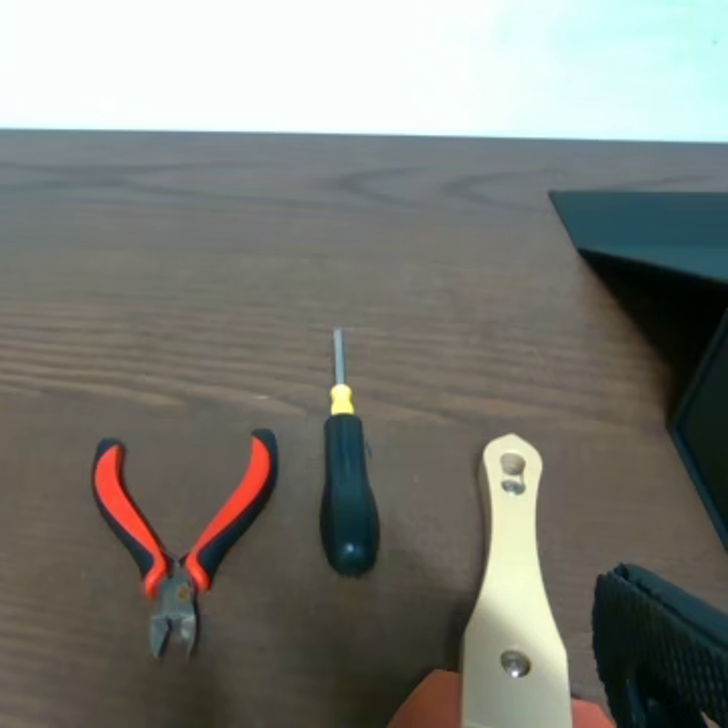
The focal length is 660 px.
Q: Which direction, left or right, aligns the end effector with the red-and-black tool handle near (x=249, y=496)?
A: That's left.
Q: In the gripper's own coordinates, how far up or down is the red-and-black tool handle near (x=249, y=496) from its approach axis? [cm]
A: Go 10.3 centimeters down.
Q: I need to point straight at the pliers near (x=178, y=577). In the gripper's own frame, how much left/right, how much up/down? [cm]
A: Aligning the claw with the pliers near (x=178, y=577) in the end effector's frame takes 3.9 centimeters to the left and 11.5 centimeters down.
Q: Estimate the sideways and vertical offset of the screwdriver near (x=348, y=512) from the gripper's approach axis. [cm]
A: It's 2.8 centimeters to the right and 9.8 centimeters down.
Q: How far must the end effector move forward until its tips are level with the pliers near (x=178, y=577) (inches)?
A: Approx. 4.8 inches.
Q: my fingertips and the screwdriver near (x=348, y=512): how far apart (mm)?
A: The screwdriver near (x=348, y=512) is 174 millimeters away.
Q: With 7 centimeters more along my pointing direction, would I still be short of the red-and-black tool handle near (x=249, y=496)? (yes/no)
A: Yes.
